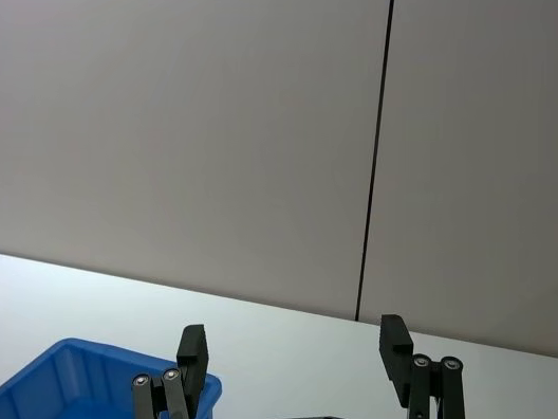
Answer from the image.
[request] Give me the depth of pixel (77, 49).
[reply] approx. 56.0 centimetres
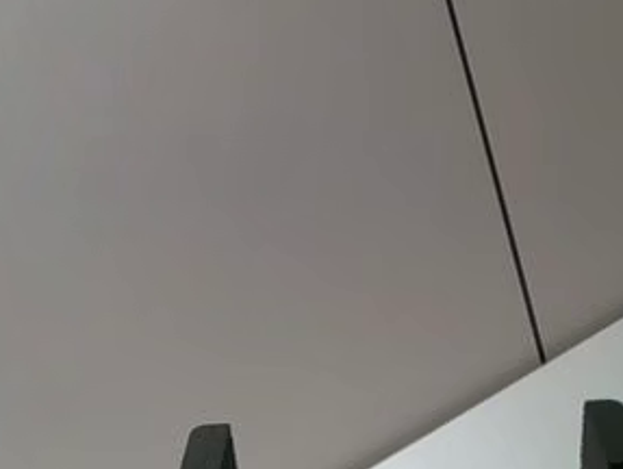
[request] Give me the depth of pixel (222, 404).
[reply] approx. 52.6 centimetres
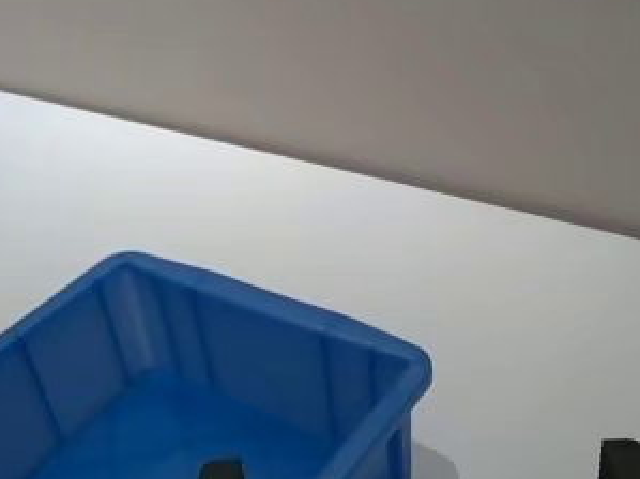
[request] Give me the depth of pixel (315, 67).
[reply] approx. 59.9 centimetres
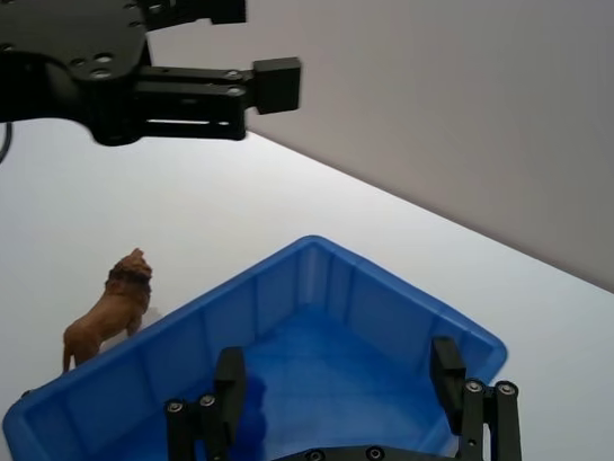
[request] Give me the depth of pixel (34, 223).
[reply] approx. 48.8 centimetres
